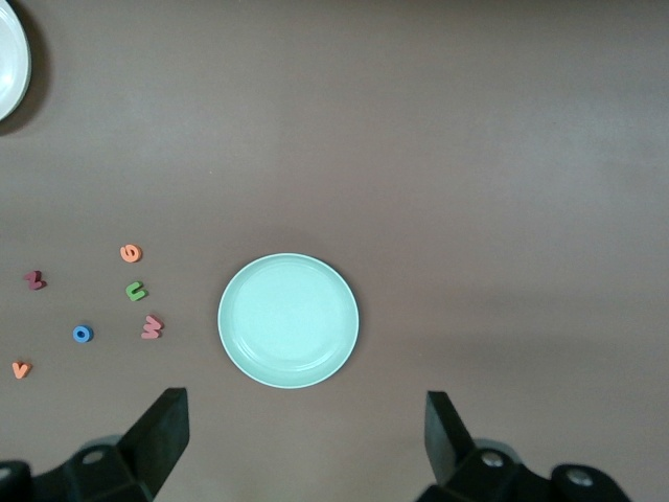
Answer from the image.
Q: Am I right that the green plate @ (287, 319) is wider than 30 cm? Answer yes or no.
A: No.
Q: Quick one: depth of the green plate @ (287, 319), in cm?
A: 59 cm.
